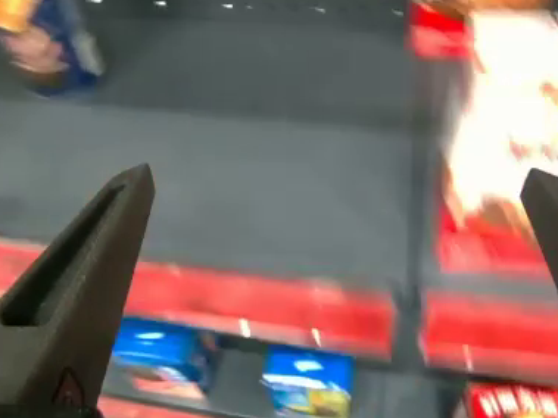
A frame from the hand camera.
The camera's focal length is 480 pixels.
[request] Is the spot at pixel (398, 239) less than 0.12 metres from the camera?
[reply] No.
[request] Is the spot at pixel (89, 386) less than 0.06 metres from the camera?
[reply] No.
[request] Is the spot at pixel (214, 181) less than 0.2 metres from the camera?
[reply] No.
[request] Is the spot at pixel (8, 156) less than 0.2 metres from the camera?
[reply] No.
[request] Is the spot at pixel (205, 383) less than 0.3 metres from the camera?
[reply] No.
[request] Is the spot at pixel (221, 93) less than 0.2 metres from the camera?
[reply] No.
